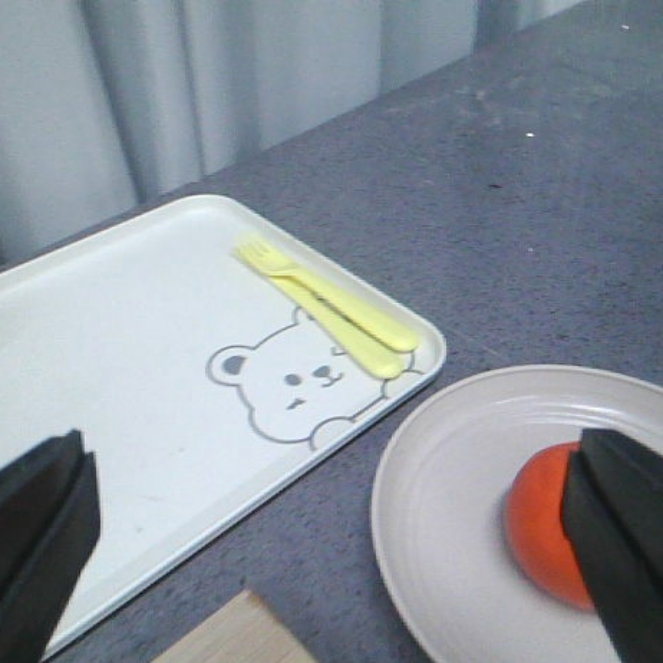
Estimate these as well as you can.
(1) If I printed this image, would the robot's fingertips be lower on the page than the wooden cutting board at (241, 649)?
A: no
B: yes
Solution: A
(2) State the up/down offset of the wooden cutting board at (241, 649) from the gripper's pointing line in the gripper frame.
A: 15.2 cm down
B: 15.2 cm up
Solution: A
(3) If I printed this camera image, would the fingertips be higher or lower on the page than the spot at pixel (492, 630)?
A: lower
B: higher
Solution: B
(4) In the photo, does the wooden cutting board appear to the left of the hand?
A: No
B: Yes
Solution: B
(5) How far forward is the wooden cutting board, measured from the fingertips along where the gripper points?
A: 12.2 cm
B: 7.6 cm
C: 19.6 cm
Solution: A
